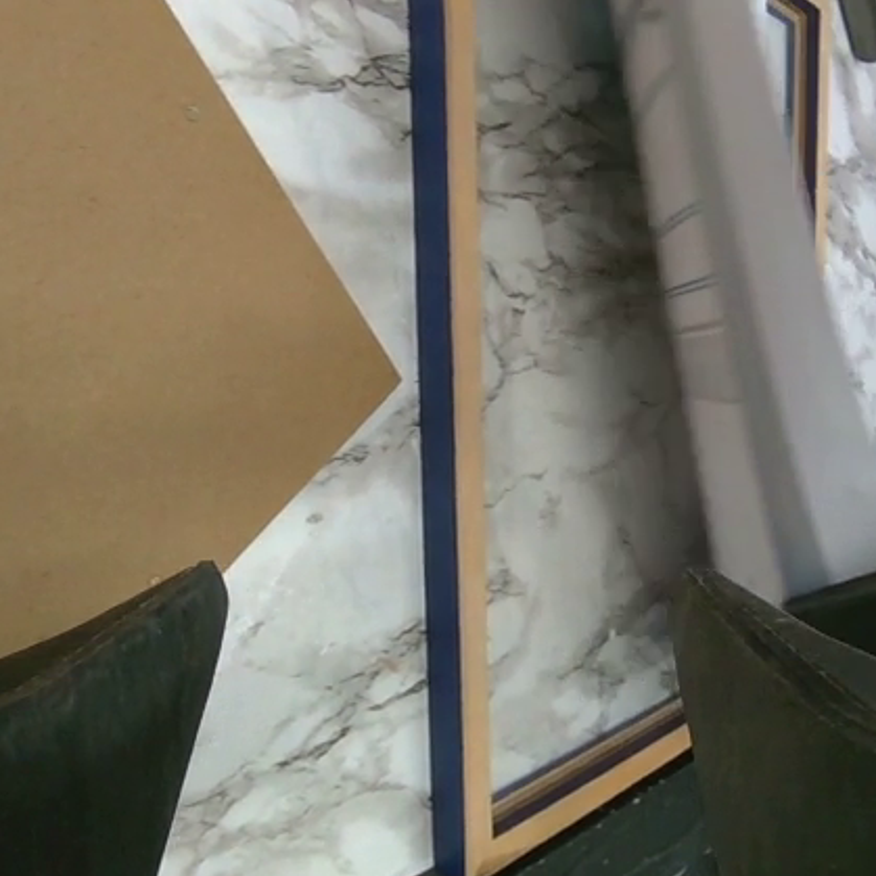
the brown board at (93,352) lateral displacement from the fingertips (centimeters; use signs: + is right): -10.0
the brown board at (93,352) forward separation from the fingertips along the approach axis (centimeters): 8.8
